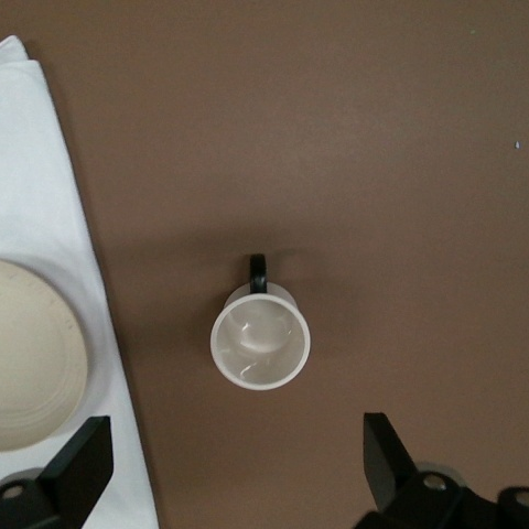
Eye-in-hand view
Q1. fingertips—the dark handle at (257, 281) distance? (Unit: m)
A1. 0.266 meters

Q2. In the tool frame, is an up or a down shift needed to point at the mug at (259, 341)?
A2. down

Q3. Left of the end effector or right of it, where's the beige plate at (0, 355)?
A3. left

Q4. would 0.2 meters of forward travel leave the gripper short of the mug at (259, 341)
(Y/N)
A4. Y

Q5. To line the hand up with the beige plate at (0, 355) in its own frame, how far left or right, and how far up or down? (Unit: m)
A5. 0.291 meters left; 0.080 meters down

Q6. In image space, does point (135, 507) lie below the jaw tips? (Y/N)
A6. Y

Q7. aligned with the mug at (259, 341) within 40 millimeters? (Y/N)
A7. N

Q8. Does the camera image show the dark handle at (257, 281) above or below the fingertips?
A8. above

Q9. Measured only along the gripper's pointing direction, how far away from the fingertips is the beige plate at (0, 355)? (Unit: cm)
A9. 31.7 centimeters

